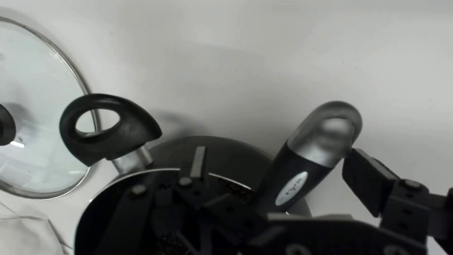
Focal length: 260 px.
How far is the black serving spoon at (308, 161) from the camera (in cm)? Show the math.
Actual span ≈ 3.1 cm
Opposite edges: (287, 139), (323, 178)
Apparent span = sqrt((323 - 287)^2 + (178 - 139)^2) = 53 px
Distance = focal length * actual span / apparent span = 260 * 3.1 / 53 = 15.2 cm
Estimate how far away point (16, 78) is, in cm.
33.4
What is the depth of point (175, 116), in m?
0.319
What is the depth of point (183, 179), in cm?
11.4
